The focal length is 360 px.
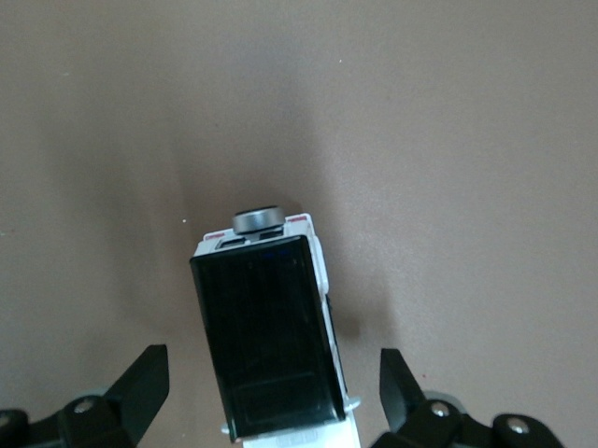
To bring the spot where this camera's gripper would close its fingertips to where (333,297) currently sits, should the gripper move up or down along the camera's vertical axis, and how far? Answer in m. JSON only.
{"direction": "up", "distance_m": 0.025}

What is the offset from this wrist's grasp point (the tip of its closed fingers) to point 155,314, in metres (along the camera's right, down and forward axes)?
(-0.059, -0.017, 0.010)

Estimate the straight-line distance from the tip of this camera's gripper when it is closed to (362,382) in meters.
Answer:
0.05

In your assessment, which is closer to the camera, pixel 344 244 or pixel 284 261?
pixel 284 261

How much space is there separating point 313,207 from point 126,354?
11.5cm

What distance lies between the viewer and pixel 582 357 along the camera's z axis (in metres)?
0.18

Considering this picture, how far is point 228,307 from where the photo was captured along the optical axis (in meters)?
0.13

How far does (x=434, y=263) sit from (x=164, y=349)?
0.13 meters

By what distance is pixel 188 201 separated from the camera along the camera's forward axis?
0.562 ft

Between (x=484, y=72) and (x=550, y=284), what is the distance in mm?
110

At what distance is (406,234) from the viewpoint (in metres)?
0.17

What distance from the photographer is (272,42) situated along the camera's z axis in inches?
6.65

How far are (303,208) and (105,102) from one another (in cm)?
10.6

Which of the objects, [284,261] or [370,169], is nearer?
[284,261]

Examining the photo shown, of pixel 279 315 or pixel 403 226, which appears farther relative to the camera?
pixel 403 226

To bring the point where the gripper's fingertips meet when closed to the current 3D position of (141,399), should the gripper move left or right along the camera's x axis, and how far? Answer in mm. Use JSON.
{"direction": "left", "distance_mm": 45}

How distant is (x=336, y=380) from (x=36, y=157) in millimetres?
168

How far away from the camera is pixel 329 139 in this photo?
17.2 centimetres

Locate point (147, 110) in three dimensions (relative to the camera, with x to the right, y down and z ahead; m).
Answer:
(-0.072, -0.054, 0.169)

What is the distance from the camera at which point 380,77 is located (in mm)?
172

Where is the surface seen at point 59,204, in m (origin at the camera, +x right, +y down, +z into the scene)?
(-0.115, -0.010, 0.170)

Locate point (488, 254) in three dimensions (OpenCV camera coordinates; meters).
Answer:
(0.092, 0.014, 0.177)

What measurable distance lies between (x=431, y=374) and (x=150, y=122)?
183 mm

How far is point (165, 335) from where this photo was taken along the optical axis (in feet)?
0.57

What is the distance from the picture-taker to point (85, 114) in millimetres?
168
